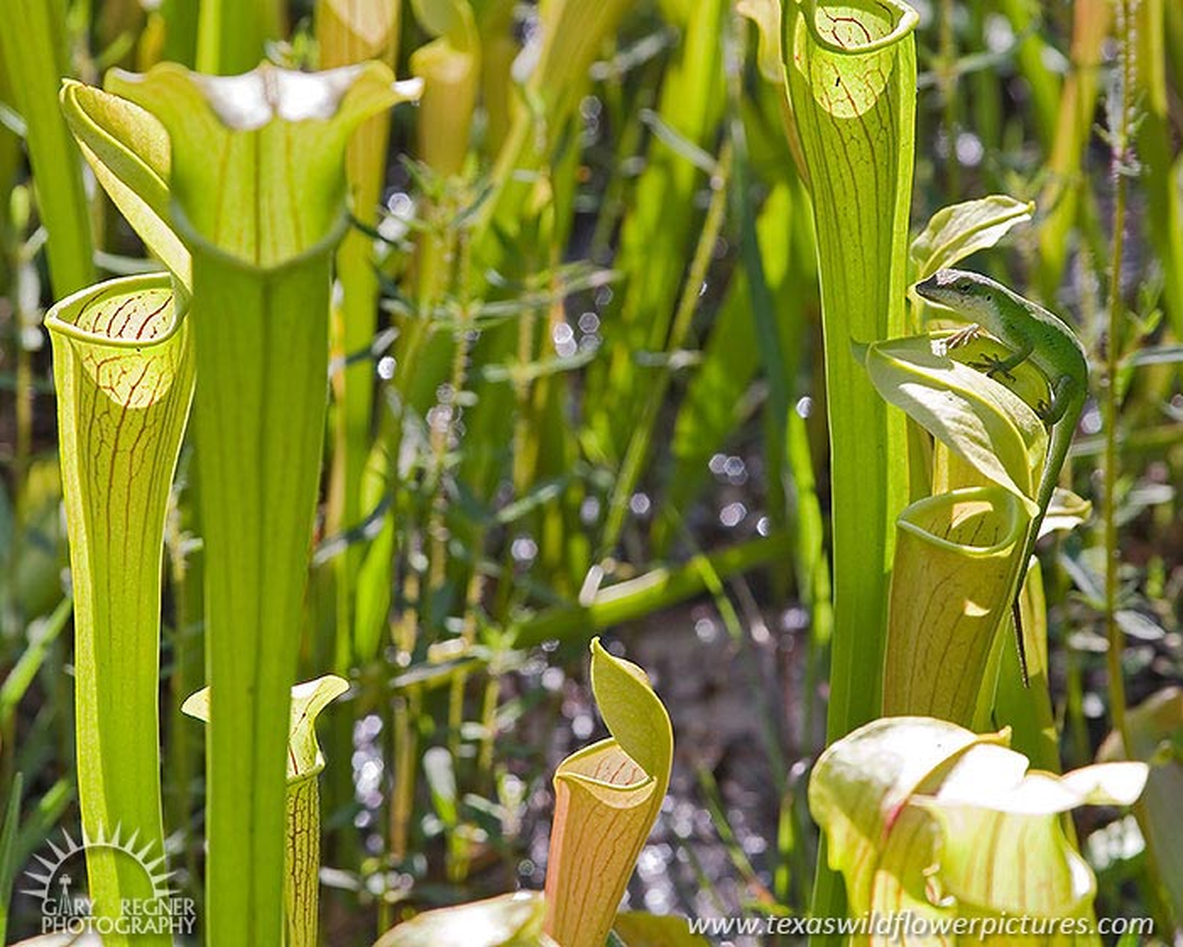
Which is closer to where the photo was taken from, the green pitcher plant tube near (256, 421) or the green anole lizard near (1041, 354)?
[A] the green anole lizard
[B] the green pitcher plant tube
B

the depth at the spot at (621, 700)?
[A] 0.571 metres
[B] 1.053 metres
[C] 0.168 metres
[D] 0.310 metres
A

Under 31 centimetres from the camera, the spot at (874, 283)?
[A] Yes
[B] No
B

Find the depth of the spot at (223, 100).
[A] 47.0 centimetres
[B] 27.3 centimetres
A

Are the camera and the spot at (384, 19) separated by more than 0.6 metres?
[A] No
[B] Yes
B

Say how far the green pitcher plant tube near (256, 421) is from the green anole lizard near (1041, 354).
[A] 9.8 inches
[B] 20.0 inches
A

